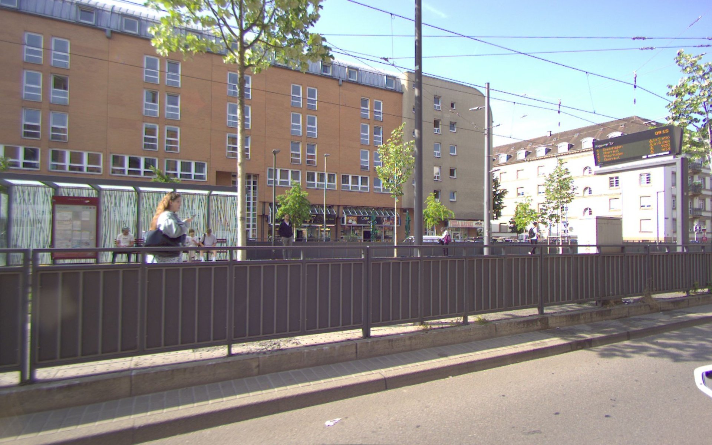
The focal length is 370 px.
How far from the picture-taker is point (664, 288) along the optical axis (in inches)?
270

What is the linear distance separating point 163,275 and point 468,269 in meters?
3.44

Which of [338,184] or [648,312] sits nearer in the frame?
[648,312]

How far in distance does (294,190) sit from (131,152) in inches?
557

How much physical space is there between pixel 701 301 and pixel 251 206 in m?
33.1

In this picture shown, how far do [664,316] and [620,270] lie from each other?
89cm

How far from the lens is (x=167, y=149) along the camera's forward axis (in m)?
31.4

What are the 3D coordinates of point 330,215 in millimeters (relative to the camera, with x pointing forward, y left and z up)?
(37322, 2821, 933)

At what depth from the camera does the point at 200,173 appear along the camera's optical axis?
3367 centimetres

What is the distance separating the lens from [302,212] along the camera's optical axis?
2912 cm

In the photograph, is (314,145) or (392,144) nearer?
(392,144)

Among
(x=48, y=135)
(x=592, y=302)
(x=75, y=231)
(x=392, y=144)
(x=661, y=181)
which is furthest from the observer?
(x=661, y=181)

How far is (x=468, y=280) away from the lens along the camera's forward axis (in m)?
4.66

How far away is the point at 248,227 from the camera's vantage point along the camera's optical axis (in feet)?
115

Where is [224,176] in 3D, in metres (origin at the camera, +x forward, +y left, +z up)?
(34.59, 12.72, 4.43)

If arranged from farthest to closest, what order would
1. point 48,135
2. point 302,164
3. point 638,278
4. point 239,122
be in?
point 302,164, point 48,135, point 638,278, point 239,122

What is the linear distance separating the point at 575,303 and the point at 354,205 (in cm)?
3767

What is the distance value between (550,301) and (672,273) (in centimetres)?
361

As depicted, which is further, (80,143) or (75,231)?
(80,143)

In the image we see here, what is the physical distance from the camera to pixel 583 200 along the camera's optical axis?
5847 centimetres

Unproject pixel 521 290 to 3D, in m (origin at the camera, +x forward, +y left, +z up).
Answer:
(5.12, -2.28, -0.88)

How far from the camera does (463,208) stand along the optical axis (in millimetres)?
45281

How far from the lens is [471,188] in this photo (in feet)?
150
